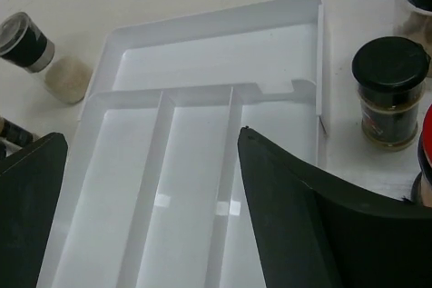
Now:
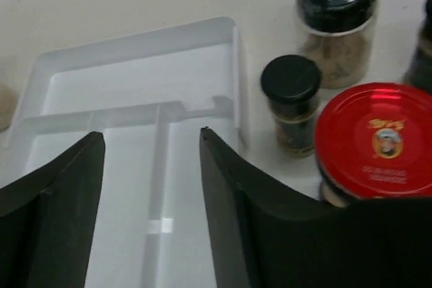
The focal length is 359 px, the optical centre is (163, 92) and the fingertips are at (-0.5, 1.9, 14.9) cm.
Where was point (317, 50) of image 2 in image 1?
[418, 32]
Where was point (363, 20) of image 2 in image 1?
out of view
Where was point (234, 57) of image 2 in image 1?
[319, 38]
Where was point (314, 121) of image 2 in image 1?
[417, 113]
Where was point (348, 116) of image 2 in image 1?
out of view
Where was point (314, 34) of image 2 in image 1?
[419, 14]
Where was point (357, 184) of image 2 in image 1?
out of view
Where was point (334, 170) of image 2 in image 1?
out of view
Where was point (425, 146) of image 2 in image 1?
out of view
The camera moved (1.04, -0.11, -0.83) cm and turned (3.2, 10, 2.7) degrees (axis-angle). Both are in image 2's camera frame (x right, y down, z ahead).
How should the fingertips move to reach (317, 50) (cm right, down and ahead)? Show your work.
Same point in image 1: (418, 32)
Lens distortion: too large to triangulate
Depth by eye ≈ 30.1 cm
Right of the camera = (x - centre x) × depth / focal length = (317 - 163) × 30.1 / 359 = 12.9 cm
Down from the camera = (y - centre y) × depth / focal length = (50 - 92) × 30.1 / 359 = -3.5 cm
From the fingertips = (right, down, depth) - fingertips = (12.9, -3.5, 30.1) - (-0.5, 1.9, 14.9) = (13.4, -5.4, 15.2) cm
Would closing now pinch that exact spot? no
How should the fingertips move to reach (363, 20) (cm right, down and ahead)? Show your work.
Same point in image 1: out of view, so can't triangulate
Depth by eye ≈ 26.6 cm
Right of the camera ≈ 15.1 cm
Down from the camera ≈ -5.4 cm
From the fingertips = (right, down, depth) - fingertips = (15.1, -5.4, 26.6) - (-0.5, 1.9, 14.9) = (15.6, -7.3, 11.7) cm
Would closing now pinch that exact spot? no
